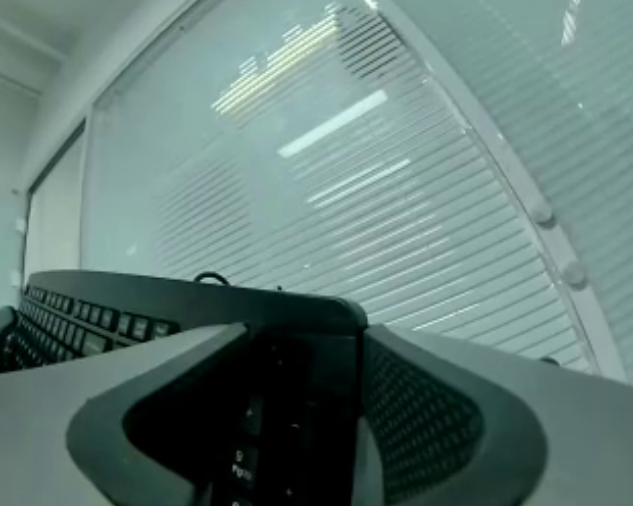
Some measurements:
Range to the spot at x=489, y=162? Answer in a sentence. The image puts the spot at x=489, y=162 at a depth of 16.9 inches.
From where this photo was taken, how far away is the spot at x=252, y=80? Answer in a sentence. In camera coordinates, the spot at x=252, y=80 has a depth of 27.5 inches.
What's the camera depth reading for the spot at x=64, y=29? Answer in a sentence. The distance from the camera to the spot at x=64, y=29 comes out to 57.5 inches.
